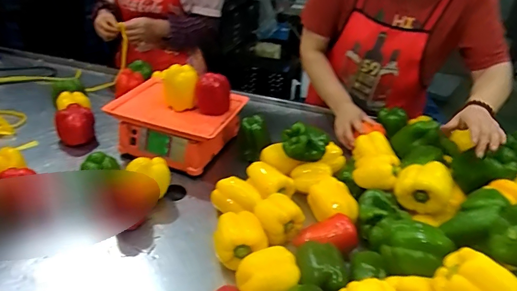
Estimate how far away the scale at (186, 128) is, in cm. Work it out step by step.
Edge pixels: (101, 109), (236, 135)
Physical size ≈ 36.0 cm
Size in the image = √((236 − 101)² + (135 − 109)²) = 137 px
Focal length ≈ 390 px
Depth = focal length × physical size / size in the image = 390 × 36.0 / 137 = 102.5 cm
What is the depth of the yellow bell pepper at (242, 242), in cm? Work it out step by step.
Edge pixels: (215, 252), (258, 220)
Physical size ≈ 10.0 cm
Size in the image = √((258 − 215)² + (252 − 220)²) = 54 px
Depth = focal length × physical size / size in the image = 390 × 10.0 / 54 = 72.2 cm
